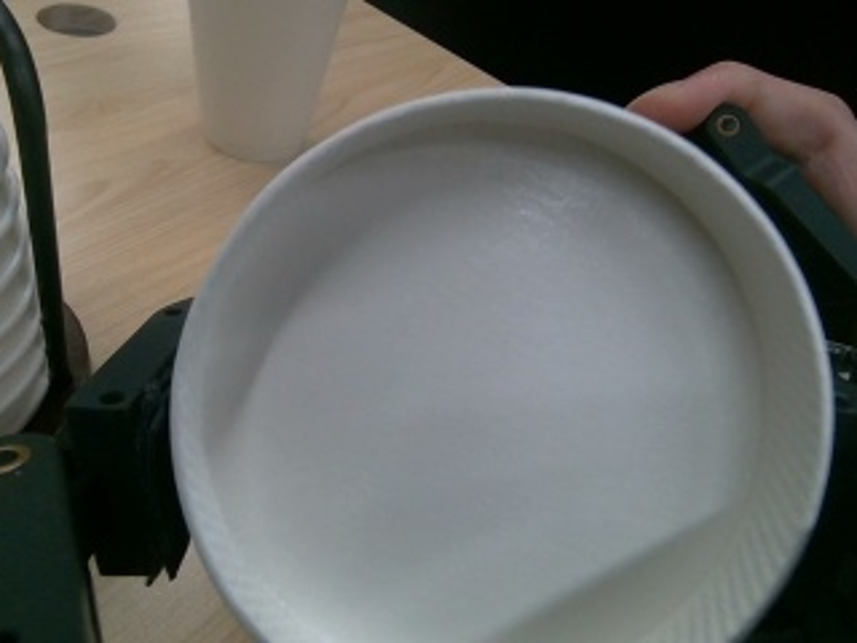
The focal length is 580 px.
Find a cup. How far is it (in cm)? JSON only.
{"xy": [504, 389], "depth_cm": 7.7}
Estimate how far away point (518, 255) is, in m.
0.077
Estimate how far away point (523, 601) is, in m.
0.074
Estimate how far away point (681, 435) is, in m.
0.075
